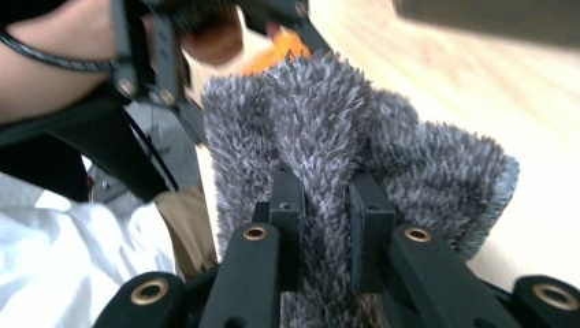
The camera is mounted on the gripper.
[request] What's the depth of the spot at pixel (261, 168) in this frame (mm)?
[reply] Close to 97 millimeters.
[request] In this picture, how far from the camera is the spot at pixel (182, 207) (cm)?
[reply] The depth is 38.5 centimeters.
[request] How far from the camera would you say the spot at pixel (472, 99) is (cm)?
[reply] Roughly 23.6 centimeters.
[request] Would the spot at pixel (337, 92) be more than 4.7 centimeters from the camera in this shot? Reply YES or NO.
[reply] YES.
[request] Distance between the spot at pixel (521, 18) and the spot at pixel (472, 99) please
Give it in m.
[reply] I get 0.104 meters.
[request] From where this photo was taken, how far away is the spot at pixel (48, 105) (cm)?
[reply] Its depth is about 34.9 centimeters.
